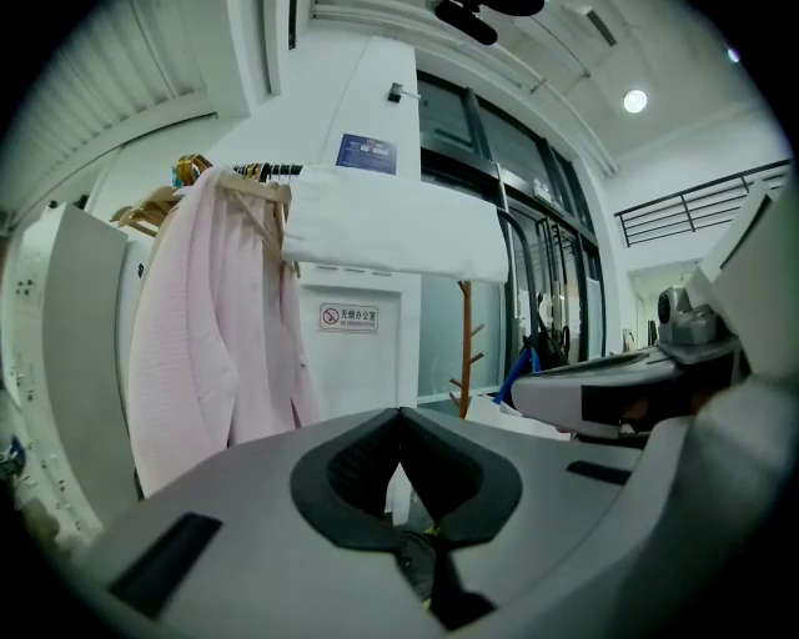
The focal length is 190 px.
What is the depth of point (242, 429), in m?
0.173
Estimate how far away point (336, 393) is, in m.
0.753
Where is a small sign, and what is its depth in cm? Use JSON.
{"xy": [347, 316], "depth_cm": 78.5}
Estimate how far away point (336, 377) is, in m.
0.758
